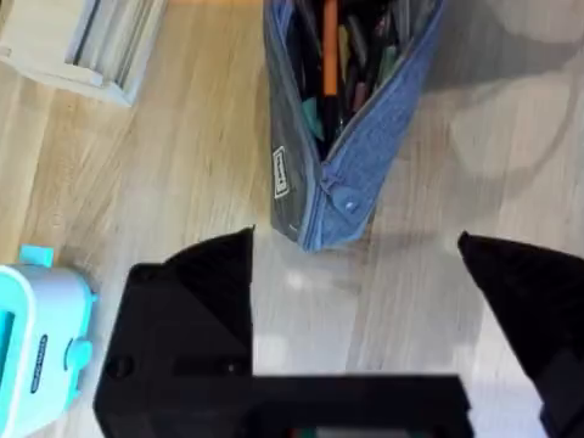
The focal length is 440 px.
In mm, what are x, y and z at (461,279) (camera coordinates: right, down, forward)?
(131, 47, 358)

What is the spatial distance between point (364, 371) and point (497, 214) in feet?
0.529

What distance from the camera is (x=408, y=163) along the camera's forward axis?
14.73 inches

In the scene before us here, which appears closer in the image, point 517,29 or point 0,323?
point 0,323

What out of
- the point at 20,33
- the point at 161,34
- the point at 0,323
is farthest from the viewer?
the point at 161,34

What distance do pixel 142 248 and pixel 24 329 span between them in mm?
113

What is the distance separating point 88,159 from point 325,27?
0.247 meters

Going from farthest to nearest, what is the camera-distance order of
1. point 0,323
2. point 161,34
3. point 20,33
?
1. point 161,34
2. point 20,33
3. point 0,323

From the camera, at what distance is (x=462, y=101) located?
14.78 inches

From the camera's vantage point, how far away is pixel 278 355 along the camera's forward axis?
0.367 meters

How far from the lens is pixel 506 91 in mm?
372

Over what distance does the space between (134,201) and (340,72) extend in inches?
8.38

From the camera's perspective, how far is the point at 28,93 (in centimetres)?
42.7

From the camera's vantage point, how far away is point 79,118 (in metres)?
0.417

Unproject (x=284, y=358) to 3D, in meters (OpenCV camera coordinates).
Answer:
(-0.007, 0.115, 0.366)

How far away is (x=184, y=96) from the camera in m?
0.407

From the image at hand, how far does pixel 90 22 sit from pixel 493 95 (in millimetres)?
346

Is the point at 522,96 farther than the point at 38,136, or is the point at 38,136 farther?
the point at 38,136

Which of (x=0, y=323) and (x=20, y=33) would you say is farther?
(x=20, y=33)

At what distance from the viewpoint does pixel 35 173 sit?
41.5 cm

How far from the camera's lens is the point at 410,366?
35.3 cm

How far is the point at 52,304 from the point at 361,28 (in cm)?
32.6

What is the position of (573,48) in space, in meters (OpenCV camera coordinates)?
(0.221, -0.134, 0.371)
